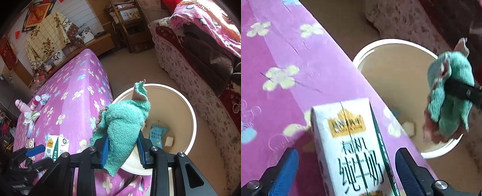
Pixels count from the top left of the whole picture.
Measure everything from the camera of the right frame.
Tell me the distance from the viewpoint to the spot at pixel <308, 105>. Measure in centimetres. Close to 16.8 cm.
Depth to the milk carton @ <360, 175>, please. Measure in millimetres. The milk carton @ <360, 175> sits about 109 mm away.
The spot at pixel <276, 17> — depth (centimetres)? Around 23.1 cm.
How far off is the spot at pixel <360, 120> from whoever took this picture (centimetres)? Around 12.9 cm.
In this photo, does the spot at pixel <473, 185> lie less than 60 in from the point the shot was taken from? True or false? true
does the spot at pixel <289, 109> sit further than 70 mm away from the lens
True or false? true
